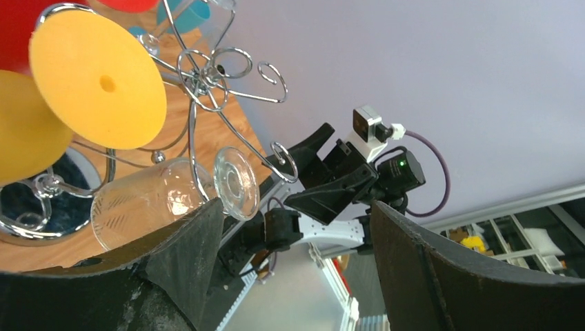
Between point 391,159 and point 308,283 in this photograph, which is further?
point 308,283

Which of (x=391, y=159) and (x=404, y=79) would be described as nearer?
(x=391, y=159)

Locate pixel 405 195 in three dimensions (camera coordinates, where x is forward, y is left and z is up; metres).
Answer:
(0.501, -0.180, -0.046)

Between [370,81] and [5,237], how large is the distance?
30.16 inches

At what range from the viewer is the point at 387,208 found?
0.409 ft

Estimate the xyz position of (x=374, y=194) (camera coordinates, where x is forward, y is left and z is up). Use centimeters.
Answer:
(48.9, -12.6, -4.3)

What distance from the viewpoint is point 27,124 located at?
0.181 m

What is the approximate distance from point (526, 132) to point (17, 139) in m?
0.909

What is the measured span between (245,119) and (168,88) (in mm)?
273

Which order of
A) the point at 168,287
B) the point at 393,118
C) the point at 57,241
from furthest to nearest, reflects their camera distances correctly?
the point at 393,118 → the point at 57,241 → the point at 168,287

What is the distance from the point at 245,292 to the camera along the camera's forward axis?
0.655 metres

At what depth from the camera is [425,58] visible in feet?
2.412

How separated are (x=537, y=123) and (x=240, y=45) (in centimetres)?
80.2

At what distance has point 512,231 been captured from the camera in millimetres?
4575

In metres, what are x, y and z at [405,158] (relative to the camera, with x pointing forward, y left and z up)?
(0.458, -0.165, 0.014)

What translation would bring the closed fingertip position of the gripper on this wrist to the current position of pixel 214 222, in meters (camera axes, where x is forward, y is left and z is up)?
(-0.022, 0.034, -0.006)

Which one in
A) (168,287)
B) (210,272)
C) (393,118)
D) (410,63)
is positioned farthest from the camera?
(393,118)

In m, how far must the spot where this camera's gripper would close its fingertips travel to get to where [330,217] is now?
0.282

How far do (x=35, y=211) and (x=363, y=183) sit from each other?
0.422 metres

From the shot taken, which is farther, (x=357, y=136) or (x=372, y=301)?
(x=372, y=301)

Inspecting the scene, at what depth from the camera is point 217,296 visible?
58.3 centimetres

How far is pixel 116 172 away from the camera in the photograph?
49.8 centimetres

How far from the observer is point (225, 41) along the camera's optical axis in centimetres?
88.2

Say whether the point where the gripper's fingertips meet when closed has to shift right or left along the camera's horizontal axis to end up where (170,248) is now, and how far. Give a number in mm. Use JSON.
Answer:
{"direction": "left", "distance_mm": 35}

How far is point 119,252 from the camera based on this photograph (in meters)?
0.079

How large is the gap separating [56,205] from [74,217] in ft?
0.085

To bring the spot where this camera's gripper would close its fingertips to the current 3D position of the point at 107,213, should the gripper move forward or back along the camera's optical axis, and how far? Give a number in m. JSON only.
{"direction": "forward", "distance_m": 0.068}
